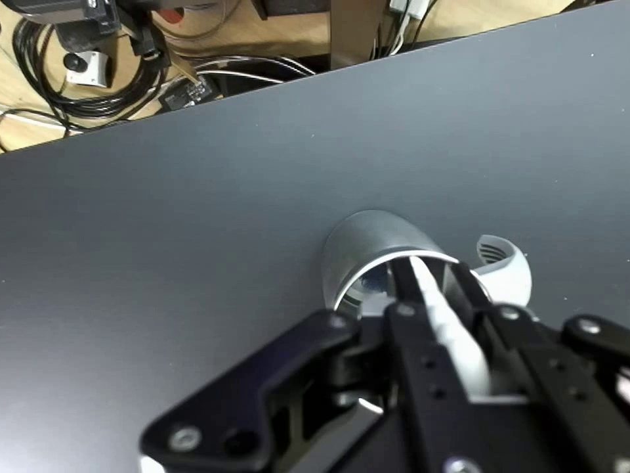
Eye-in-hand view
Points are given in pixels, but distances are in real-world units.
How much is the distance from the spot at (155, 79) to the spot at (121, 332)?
The spot at (155, 79) and the spot at (121, 332) sit about 34.9in from each other.

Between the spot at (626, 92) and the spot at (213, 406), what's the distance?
The distance separating the spot at (626, 92) and the spot at (213, 406) is roughly 19.2in.

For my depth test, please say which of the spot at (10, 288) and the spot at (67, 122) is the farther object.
In terms of distance to the camera, between the spot at (10, 288) and the spot at (67, 122) the larger belongs to the spot at (67, 122).

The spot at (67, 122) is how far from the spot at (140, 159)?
The segment joining the spot at (140, 159) and the spot at (67, 122) has a length of 35.5in.

